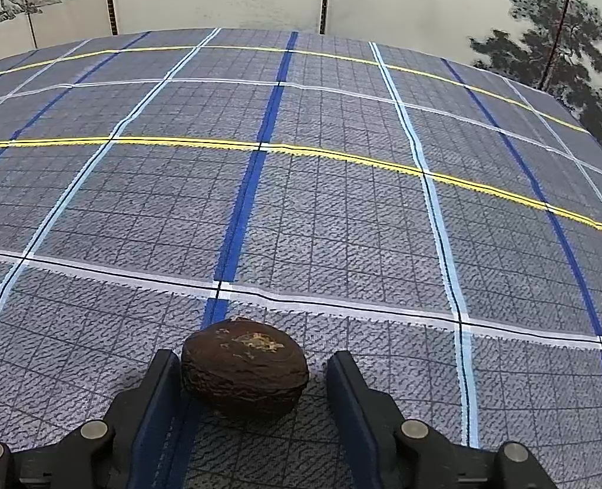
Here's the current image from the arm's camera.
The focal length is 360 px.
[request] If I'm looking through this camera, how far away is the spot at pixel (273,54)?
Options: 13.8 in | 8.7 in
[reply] 13.8 in
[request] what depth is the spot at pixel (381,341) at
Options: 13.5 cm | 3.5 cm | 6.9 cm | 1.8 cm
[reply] 13.5 cm
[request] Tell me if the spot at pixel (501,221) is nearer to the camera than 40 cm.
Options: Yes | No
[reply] Yes
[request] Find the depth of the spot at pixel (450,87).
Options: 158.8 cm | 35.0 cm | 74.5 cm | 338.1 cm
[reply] 35.0 cm
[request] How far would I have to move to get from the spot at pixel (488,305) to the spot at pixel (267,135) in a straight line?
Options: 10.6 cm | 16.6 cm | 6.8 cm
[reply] 16.6 cm
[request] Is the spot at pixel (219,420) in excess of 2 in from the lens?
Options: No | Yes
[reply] Yes
